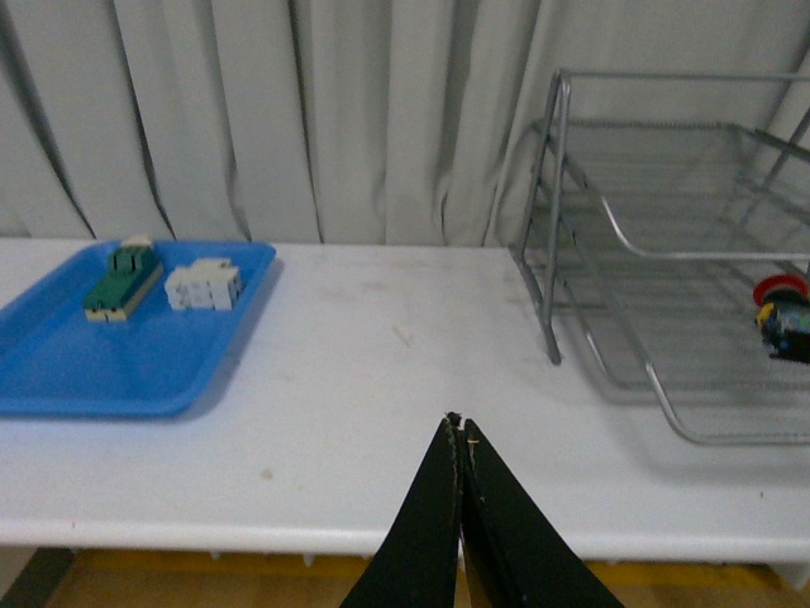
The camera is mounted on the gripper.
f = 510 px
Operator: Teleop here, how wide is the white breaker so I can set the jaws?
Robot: 8.7 cm
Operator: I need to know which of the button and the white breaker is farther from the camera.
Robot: The white breaker
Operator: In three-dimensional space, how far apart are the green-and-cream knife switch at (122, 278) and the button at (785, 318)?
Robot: 67.0 cm
